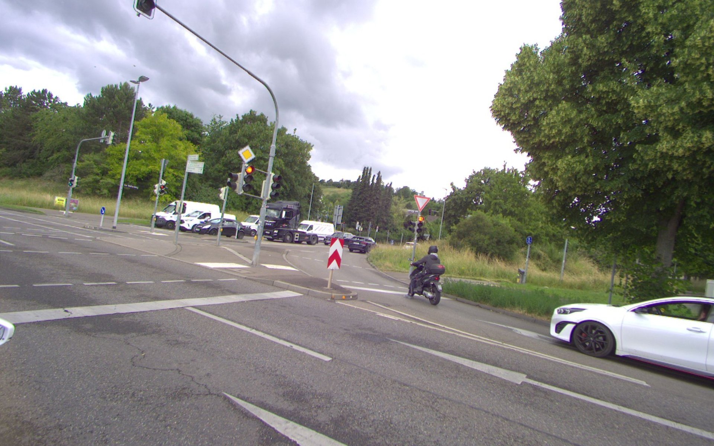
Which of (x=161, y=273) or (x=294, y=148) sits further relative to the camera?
(x=294, y=148)

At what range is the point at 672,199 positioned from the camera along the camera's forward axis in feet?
30.1

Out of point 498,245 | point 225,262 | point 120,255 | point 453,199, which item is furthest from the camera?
point 453,199

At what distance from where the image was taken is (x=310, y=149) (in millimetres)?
62583

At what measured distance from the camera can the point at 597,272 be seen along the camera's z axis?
27.9 m

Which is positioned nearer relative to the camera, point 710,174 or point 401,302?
point 710,174

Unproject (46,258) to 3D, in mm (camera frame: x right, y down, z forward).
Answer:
(-7252, 569, 8518)

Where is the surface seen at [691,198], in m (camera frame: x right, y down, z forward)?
(7.62, -0.77, 8.39)

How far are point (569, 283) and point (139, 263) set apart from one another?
24771 millimetres

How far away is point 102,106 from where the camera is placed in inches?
1877

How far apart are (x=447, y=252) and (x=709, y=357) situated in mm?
19784

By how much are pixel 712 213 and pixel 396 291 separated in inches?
327

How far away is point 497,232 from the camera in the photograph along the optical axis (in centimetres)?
2643

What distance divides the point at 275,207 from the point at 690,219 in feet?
93.7

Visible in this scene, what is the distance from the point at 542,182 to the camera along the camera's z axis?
44.3ft

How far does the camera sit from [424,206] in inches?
704

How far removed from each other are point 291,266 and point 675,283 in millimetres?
11951

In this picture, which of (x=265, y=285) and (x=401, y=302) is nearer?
(x=265, y=285)

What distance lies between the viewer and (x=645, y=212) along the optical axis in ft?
33.5

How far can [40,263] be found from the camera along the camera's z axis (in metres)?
7.86

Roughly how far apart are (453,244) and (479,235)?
78.0 inches

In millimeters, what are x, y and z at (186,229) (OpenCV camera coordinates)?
(-13916, -287, 29684)

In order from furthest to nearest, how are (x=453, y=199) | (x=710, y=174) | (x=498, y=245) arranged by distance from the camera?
(x=453, y=199) > (x=498, y=245) > (x=710, y=174)
